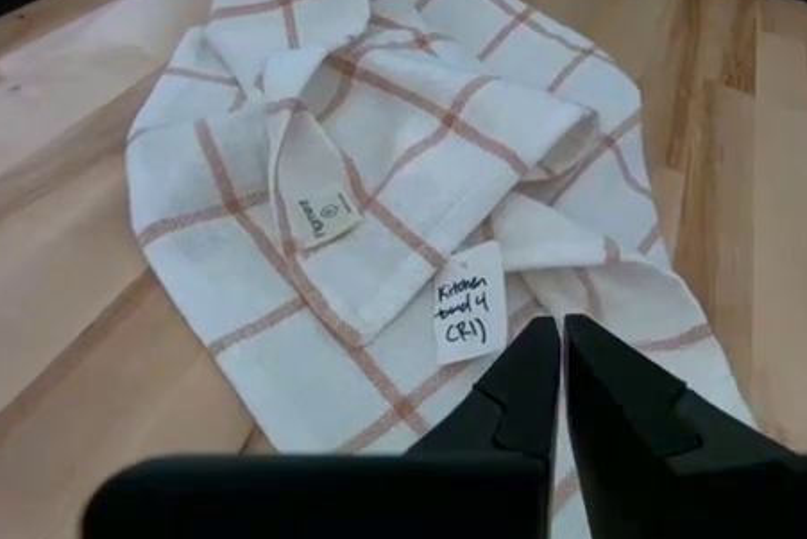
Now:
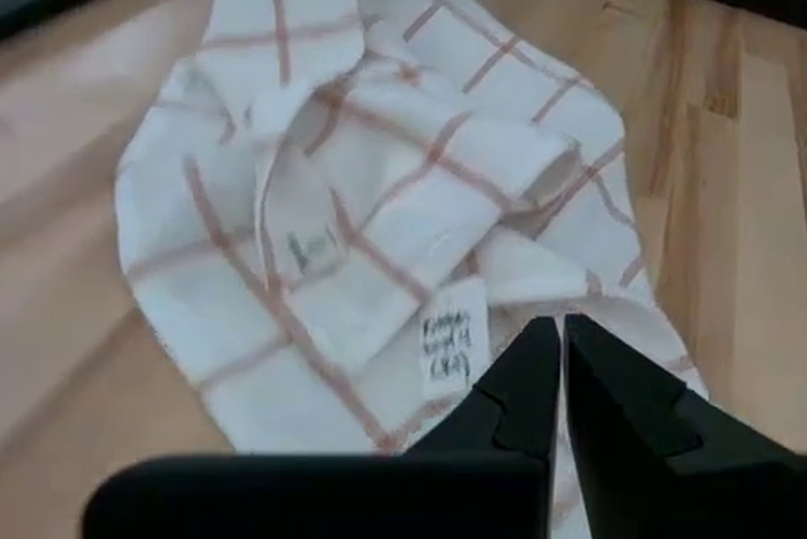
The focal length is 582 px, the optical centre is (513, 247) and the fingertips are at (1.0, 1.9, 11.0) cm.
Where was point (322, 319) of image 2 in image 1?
[337, 283]
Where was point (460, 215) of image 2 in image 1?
[475, 181]
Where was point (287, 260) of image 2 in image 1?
[301, 224]
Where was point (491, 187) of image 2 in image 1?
[507, 152]
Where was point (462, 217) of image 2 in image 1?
[477, 183]
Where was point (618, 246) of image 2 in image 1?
[635, 214]
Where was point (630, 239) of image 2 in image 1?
[647, 208]
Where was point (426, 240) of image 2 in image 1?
[442, 206]
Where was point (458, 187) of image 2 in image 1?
[473, 153]
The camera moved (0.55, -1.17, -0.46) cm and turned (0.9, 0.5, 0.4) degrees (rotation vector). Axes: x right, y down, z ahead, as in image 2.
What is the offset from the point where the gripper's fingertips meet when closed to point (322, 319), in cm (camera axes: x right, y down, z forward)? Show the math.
Same point in image 1: (337, 283)
Lens distortion: small
Corrected for the turn = (337, 283) rotated by (-0.9, -0.5, -0.4) degrees = (332, 294)
Shift in y = 294 − 319 = -25 px
Pixels from centre = 294 − 247 = 47 px
Depth = (focal length × move down − pixels from centre × move ahead) / shift = (582 × (-1.17) − 47 × (-0.46)) / (-25) = (-680.94 − (-21.62)) / (-25) = -659.32 / (-25) = 26.4 cm
Right of the camera = (x − centre x) × depth / focal length = (322 − 513) × 26.4 / 582 = -8.7 cm
Down from the camera = (y − centre y) × depth / focal length = (319 − 247) × 26.4 / 582 = 3.3 cm
Offset = (right, down, depth) − fingertips = (-8.7, 3.3, 26.4) − (1.0, 1.9, 11.0) = (-9.7, 1.4, 15.4) cm
If I closed now, would that point be between the fingertips? no
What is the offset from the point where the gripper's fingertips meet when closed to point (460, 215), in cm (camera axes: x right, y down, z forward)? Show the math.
Same point in image 1: (475, 181)
Lens distortion: small
Corrected for the turn = (475, 181) rotated by (-0.9, -0.5, -0.4) degrees = (470, 190)
Shift in y = 190 − 215 = -25 px
Pixels from centre = 190 − 247 = -57 px
Depth = (focal length × move down − pixels from centre × move ahead) / shift = (582 × (-1.17) − (-57) × (-0.46)) / (-25) = (-680.94 − 26.22) / (-25) = -707.16 / (-25) = 28.3 cm
Right of the camera = (x − centre x) × depth / focal length = (460 − 513) × 28.3 / 582 = -2.6 cm
Down from the camera = (y − centre y) × depth / focal length = (215 − 247) × 28.3 / 582 = -1.6 cm
Offset = (right, down, depth) − fingertips = (-2.6, -1.6, 28.3) − (1.0, 1.9, 11.0) = (-3.6, -3.5, 17.3) cm
If I closed now, would that point be between the fingertips? no
